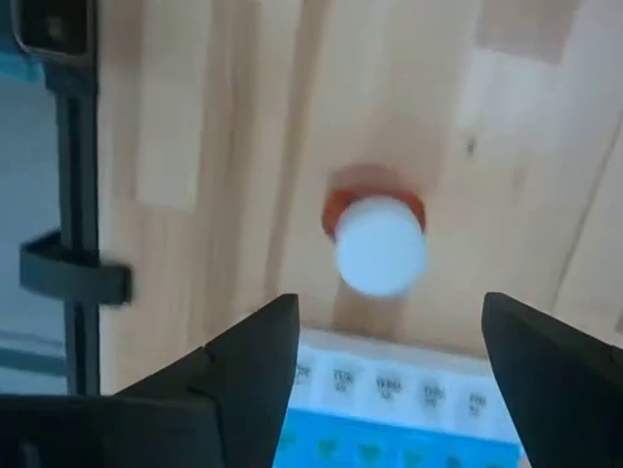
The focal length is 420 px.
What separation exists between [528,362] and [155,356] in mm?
249

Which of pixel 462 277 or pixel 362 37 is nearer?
pixel 362 37

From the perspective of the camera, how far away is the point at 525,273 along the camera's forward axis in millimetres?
243

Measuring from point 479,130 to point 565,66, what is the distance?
5.3cm

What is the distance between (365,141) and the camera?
0.744 ft

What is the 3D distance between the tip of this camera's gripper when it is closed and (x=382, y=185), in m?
0.14

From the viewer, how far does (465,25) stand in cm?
20.5

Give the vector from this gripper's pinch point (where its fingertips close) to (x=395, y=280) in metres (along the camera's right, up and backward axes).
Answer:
(0.006, 0.004, -0.028)

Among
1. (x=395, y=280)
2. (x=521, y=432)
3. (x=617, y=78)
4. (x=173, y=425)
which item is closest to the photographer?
(x=173, y=425)

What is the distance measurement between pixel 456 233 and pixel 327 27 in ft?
0.43

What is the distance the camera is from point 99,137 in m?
0.24

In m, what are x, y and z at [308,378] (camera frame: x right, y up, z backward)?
(-0.001, -0.081, -0.237)

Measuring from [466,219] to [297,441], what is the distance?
0.537 ft

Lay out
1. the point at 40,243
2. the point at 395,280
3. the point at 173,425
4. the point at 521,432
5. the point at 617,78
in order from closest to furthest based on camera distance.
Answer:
the point at 173,425
the point at 521,432
the point at 395,280
the point at 617,78
the point at 40,243

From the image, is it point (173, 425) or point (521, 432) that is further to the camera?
point (521, 432)

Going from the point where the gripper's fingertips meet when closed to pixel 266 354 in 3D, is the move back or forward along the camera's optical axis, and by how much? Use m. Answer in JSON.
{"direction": "back", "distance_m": 0.030}

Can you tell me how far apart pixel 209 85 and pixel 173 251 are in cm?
9.6

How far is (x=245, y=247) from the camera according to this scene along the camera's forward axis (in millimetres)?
250

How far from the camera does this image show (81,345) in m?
0.28

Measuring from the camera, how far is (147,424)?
0.141 ft

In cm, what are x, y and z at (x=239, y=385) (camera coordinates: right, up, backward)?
(-1.1, -2.3, -6.6)

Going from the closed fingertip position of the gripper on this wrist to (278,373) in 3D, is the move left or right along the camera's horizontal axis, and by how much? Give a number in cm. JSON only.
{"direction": "left", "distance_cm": 2.8}

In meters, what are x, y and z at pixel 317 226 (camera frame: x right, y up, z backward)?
(0.004, 0.004, -0.243)

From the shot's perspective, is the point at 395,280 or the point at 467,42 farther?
the point at 467,42

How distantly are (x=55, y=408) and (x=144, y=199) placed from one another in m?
0.22

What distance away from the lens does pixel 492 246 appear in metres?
0.24

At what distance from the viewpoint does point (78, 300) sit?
0.26 m
